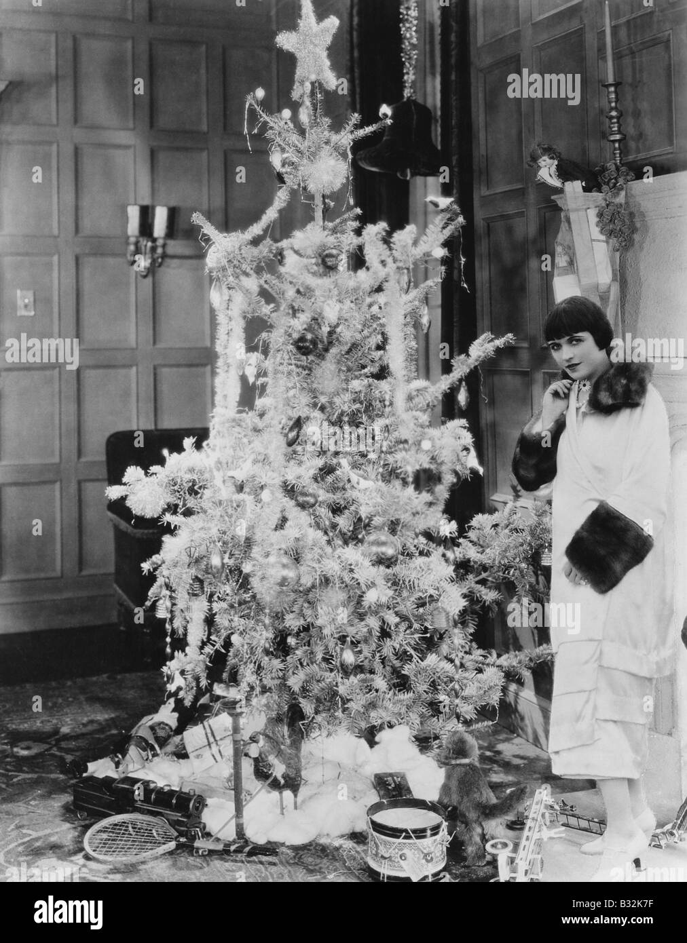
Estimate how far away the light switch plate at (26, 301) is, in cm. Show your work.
Edges: (25, 289), (26, 317)
True size ≈ 15.0 cm
Size in the image = √((26 − 25)² + (317 − 289)²) = 28 px
Focal length ≈ 1060 px
Distance from the camera = focal length × true size ÷ size in the image = 1060 × 15.0 ÷ 28 = 567.9 cm
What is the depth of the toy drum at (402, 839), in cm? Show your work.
Edges: (411, 797), (411, 881)
True size ≈ 23.7 cm
Size in the image = 881 − 797 = 84 px
Distance from the camera = focal length × true size ÷ size in the image = 1060 × 23.7 ÷ 84 = 299.1 cm
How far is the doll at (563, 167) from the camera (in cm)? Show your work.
Edges: (531, 151), (597, 190)
True size ≈ 24.5 cm
Size in the image = √((597 − 531)² + (190 − 151)²) = 77 px
Distance from the camera = focal length × true size ÷ size in the image = 1060 × 24.5 ÷ 77 = 337.3 cm
